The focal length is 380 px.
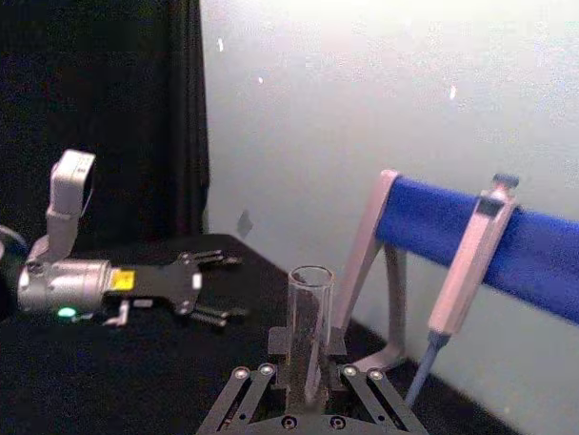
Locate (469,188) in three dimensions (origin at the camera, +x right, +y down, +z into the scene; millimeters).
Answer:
(215, -35, 448)

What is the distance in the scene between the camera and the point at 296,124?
69.8 cm

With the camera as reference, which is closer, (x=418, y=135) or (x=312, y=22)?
(x=418, y=135)

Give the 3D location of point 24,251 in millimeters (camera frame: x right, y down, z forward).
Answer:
(-274, 35, 382)

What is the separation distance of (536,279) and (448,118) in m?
0.242

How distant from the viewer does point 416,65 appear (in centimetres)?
48.3

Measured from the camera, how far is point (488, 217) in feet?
0.949

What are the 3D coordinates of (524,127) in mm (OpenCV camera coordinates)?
(246, -94, 390)

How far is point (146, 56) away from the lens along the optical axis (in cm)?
90.8

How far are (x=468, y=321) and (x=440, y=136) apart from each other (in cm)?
23.3

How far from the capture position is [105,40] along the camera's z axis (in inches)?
33.35

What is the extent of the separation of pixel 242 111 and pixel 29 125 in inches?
18.15

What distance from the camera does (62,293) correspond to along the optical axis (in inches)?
14.49

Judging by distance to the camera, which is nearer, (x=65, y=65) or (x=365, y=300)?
(x=365, y=300)

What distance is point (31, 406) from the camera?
394 millimetres

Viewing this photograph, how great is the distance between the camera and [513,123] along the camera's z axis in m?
0.399

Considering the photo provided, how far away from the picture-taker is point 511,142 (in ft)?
1.318

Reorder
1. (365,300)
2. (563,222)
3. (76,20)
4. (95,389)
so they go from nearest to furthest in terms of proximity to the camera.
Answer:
(563,222)
(95,389)
(365,300)
(76,20)

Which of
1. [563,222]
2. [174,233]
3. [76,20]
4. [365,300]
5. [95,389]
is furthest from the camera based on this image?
[174,233]

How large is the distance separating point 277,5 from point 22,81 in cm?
55.4

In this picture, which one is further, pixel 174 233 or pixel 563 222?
pixel 174 233

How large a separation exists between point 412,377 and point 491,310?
0.466 feet

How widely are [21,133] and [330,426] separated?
37.18 inches
